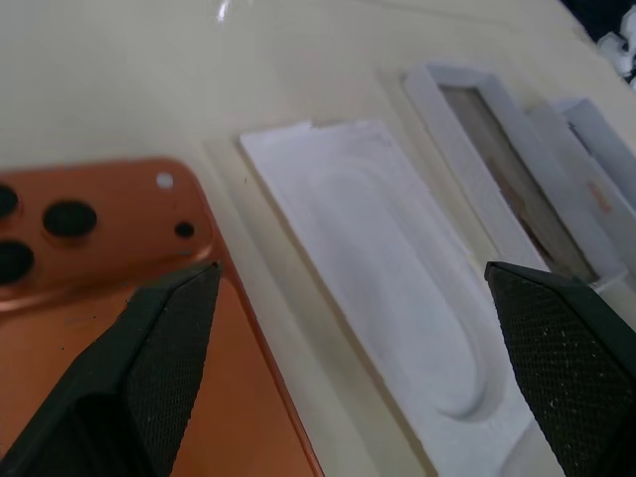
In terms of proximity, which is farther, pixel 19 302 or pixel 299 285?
pixel 299 285

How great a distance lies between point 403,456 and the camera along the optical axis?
6.30 inches

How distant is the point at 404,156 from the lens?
0.263 metres

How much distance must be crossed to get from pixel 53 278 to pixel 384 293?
139 millimetres

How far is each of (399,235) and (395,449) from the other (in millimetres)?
110

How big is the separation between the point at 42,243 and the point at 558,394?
146 mm

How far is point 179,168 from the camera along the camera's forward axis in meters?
0.159

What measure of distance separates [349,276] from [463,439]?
0.090 meters

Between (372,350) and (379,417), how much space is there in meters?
0.029

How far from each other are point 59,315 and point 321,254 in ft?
0.360

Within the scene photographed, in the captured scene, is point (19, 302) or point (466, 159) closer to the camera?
point (19, 302)

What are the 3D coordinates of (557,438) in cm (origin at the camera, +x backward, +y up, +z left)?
(-7.3, -3.8, -4.6)

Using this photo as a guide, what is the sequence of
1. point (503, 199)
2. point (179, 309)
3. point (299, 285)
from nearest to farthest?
point (179, 309)
point (299, 285)
point (503, 199)

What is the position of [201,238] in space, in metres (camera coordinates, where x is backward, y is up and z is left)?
(-0.148, 0.000, 0.044)

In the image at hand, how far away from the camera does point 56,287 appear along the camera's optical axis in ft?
0.400

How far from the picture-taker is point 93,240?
0.132 meters

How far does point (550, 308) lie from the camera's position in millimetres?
75

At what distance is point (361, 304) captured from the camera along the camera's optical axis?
18.7 centimetres

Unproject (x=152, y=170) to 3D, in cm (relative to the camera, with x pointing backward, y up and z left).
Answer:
(-15.4, 2.8, 6.5)

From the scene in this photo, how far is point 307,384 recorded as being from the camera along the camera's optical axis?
157 mm

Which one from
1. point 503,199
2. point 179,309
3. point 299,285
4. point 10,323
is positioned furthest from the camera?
point 503,199

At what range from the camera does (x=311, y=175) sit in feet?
0.705
